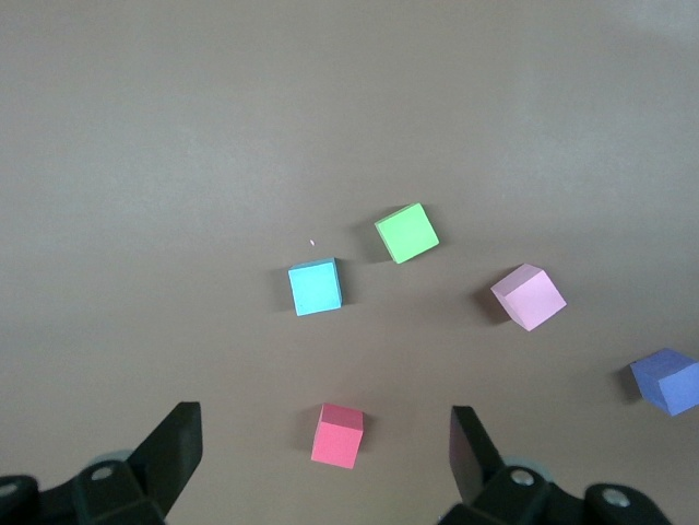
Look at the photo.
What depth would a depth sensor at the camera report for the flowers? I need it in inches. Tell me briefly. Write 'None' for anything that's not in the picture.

None

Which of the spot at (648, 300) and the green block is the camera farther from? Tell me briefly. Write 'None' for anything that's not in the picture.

The spot at (648, 300) sits farther back.

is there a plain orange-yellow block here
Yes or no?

no

